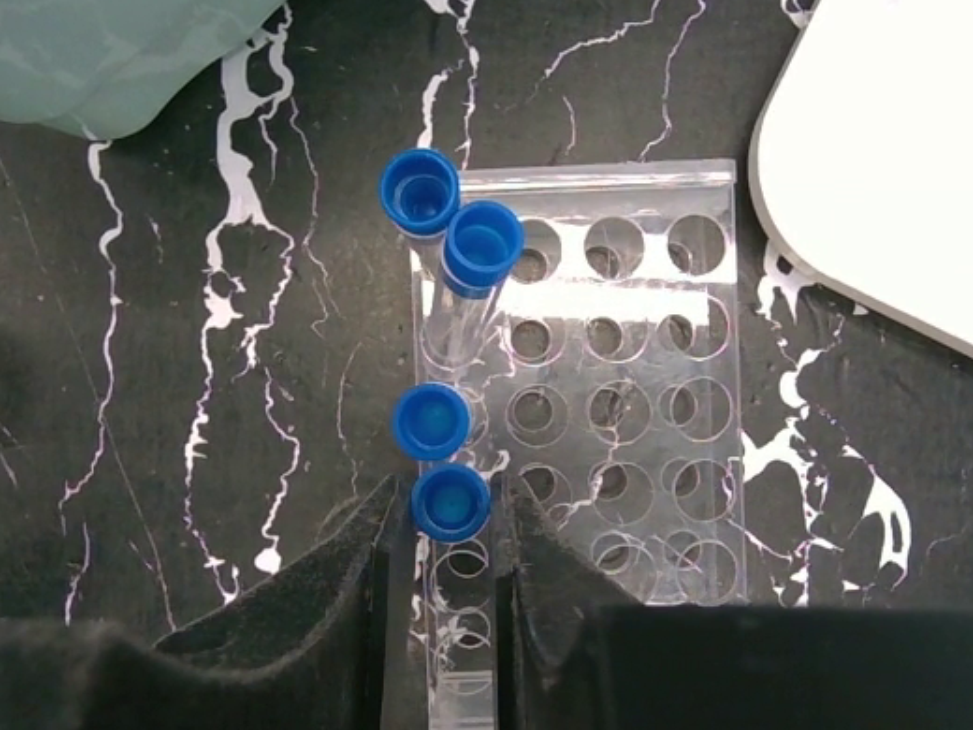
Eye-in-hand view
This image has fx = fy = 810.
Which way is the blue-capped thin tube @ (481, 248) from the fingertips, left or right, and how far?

right: 0.6 centimeters

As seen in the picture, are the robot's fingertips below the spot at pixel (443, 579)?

no

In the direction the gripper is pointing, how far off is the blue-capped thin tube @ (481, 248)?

2.9 centimeters

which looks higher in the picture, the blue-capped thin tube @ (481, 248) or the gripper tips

the blue-capped thin tube @ (481, 248)

